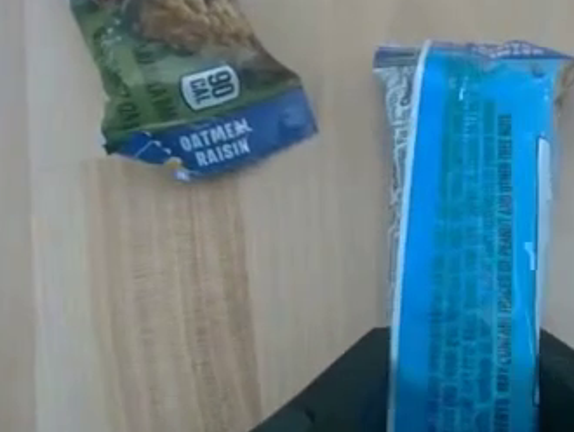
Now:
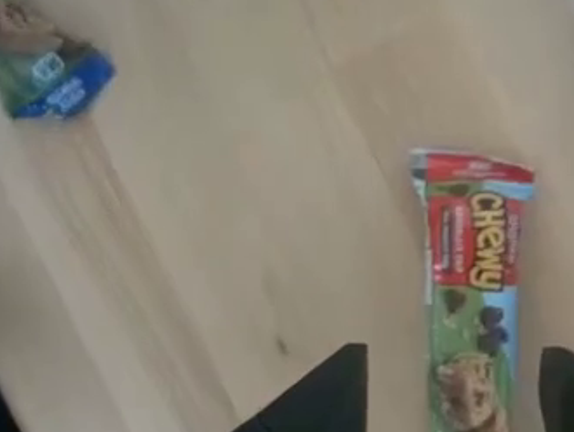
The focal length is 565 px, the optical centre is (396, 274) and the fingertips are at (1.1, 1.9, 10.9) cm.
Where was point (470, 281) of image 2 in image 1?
out of view
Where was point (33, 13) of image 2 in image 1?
out of view
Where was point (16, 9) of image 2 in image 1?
out of view
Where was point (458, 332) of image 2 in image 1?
out of view
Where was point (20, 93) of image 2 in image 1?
[143, 110]
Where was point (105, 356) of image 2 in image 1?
out of view
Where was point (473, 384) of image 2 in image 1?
out of view
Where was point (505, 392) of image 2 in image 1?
out of view
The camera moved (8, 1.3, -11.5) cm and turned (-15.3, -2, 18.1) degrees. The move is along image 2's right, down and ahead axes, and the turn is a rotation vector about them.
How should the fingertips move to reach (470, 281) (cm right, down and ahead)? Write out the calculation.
Same point in image 1: out of view, so can't triangulate
Depth ≈ 19.3 cm
Right of the camera = (x - centre x) × depth / focal length = (470 - 396) × 19.3 / 565 = 2.5 cm
Down from the camera = (y - centre y) × depth / focal length = (281 - 274) × 19.3 / 565 = 0.2 cm
Offset = (right, down, depth) - fingertips = (2.5, 0.2, 19.3) - (1.1, 1.9, 10.9) = (1.4, -1.7, 8.4) cm
Between the fingers? no
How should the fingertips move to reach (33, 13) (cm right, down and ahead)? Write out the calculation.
Same point in image 1: out of view, so can't triangulate
Depth ≈ 20.7 cm
Right of the camera ≈ -13.5 cm
Down from the camera ≈ -9.7 cm
Offset = (right, down, depth) - fingertips = (-13.5, -9.7, 20.7) - (1.1, 1.9, 10.9) = (-14.6, -11.6, 9.8) cm
Between the fingers? no
